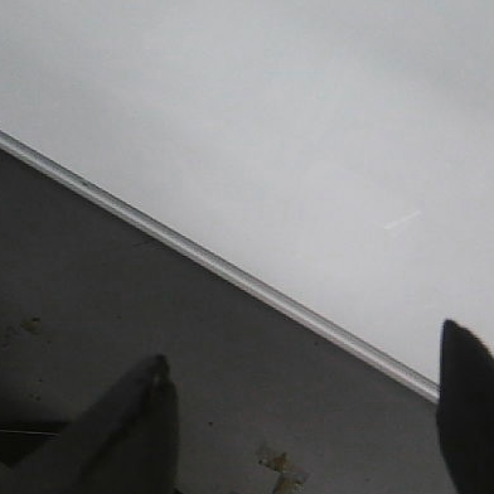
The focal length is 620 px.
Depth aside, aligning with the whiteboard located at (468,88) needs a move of 9.3 cm right and 1.8 cm up.
